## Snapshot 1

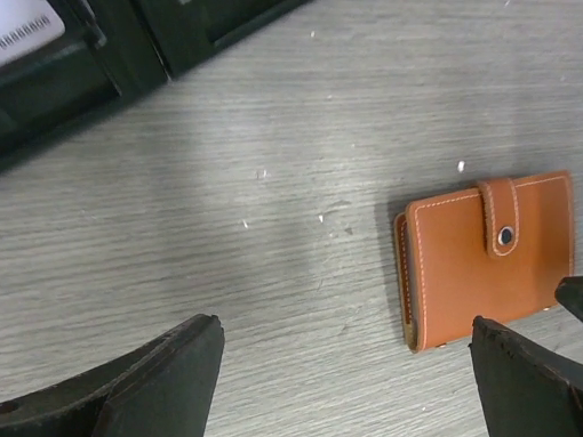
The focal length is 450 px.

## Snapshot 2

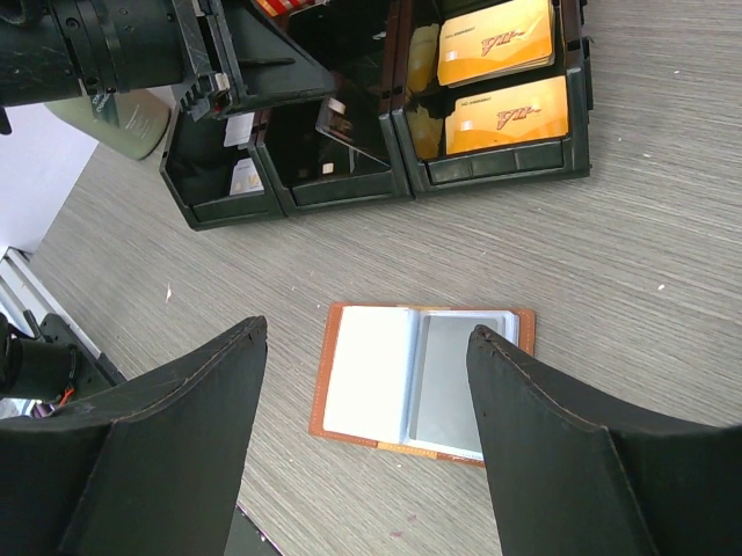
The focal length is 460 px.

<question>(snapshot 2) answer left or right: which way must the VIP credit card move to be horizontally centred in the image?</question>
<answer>Left</answer>
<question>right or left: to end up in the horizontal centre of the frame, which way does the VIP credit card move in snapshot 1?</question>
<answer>Right</answer>
